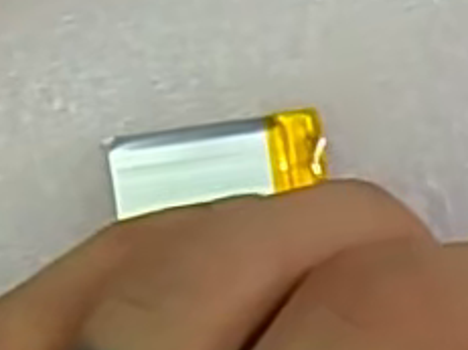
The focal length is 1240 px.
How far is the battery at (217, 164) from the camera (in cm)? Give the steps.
Opposite edges: (110, 180), (325, 144)
Actual size ≈ 3.2 cm
Apparent size = √((325 − 110)² + (180 − 144)²) = 218 px
Distance from the camera = focal length × actual size / apparent size = 1240 × 3.2 / 218 = 18.2 cm
